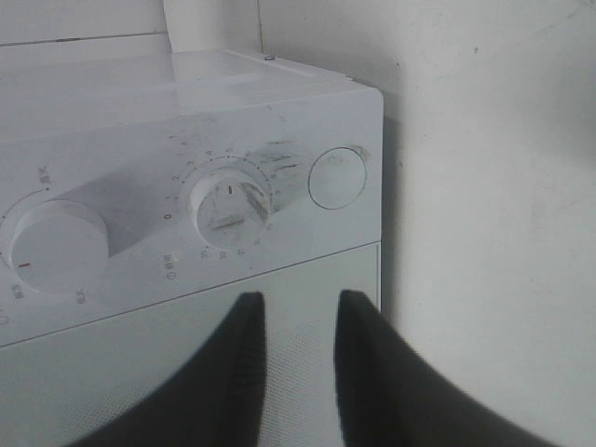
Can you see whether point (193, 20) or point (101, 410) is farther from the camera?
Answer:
Depth comparison of point (193, 20) and point (101, 410): the farther is point (193, 20).
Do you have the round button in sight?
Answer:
yes
